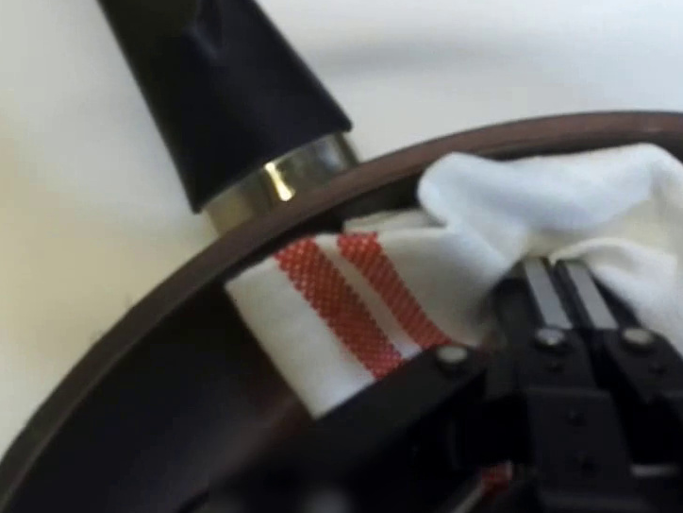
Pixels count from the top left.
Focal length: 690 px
how far past the spot at pixel x=295, y=463 is the spot at pixel x=380, y=178, depth-wise
Give it in inches. Roughly is fine. Answer in a sentence.

The spot at pixel x=380, y=178 is 2 inches farther back.

how far past the spot at pixel x=494, y=128 is the spot at pixel x=567, y=59, depth-wise
Give it in inches. Roughly is fine. Answer in a sentence.

The spot at pixel x=567, y=59 is 2 inches farther back.

Tell me the distance from the viewpoint to the spot at pixel x=519, y=8. Give it in inches. Roughly is fine. Tell me briefly.

Approximately 8 inches.

